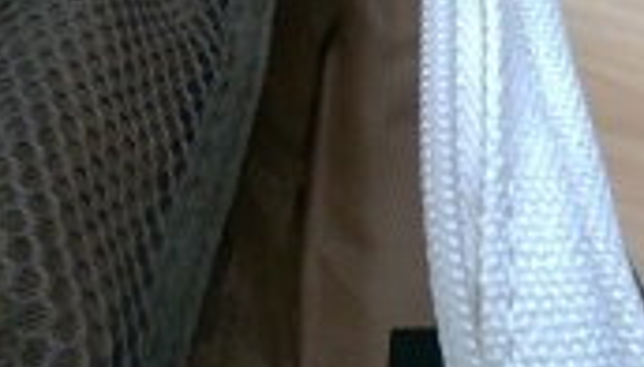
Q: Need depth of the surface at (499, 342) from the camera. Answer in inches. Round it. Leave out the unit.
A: 3
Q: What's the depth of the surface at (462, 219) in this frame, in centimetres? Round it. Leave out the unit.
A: 8
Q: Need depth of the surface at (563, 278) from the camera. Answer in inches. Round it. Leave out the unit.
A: 3
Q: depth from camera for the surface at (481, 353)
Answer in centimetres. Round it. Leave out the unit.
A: 7
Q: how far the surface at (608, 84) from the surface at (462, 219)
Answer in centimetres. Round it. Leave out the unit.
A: 14
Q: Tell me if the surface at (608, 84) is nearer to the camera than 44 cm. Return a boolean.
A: true
